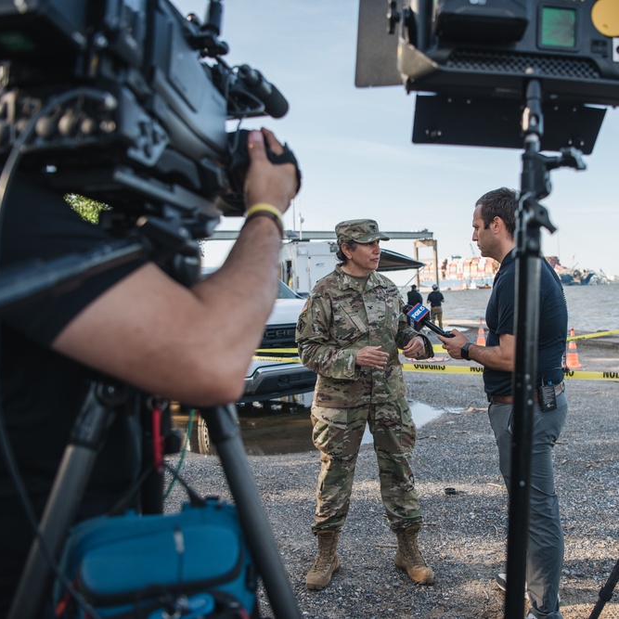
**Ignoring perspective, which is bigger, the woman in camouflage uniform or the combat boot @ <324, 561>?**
woman in camouflage uniform

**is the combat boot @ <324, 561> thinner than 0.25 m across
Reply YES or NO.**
YES

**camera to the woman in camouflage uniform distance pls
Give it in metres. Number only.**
3.13

